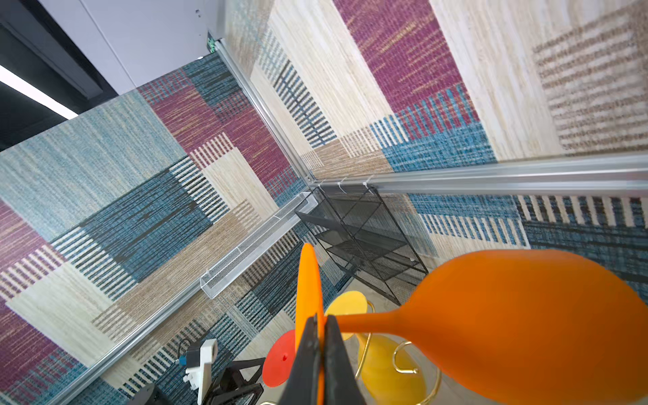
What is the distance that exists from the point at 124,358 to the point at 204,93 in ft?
2.595

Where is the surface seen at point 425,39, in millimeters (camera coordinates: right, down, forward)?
(147, -210, 319)

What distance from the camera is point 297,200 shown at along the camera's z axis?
2.865 feet

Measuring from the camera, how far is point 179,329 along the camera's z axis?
2.386 ft

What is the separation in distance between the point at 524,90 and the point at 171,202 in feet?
2.784

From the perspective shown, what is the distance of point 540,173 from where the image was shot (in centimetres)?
26.4

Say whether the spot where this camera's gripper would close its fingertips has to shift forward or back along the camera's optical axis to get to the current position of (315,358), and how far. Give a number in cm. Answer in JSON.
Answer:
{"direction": "back", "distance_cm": 2.4}

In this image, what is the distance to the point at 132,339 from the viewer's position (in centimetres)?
65.4

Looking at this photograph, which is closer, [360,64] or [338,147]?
[360,64]

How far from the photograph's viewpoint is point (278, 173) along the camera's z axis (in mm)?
875

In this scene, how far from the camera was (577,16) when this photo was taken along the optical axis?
21.8 cm

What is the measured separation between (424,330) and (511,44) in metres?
0.319

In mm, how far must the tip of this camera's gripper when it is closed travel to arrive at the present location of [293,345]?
292

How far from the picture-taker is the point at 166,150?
705 mm

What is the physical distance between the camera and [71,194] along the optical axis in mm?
607

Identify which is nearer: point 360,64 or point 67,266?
point 360,64

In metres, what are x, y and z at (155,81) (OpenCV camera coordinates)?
(-0.499, -0.336, 0.689)

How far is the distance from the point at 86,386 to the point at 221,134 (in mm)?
760

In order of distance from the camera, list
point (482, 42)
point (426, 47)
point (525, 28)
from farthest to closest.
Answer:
point (426, 47) → point (482, 42) → point (525, 28)

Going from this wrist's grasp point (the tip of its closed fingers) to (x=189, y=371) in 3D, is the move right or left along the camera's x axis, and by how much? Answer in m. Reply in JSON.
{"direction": "left", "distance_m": 0.231}

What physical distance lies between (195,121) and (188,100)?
6.4cm

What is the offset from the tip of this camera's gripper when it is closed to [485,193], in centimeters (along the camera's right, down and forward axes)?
(23.7, -5.9, 23.1)

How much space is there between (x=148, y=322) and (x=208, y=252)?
9.29 inches

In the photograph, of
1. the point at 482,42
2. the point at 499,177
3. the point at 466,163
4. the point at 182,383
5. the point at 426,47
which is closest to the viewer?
the point at 482,42

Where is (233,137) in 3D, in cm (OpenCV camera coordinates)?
(-30.5, -20.5, 79.7)

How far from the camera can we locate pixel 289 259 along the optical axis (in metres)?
0.893

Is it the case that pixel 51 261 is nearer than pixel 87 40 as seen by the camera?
Yes
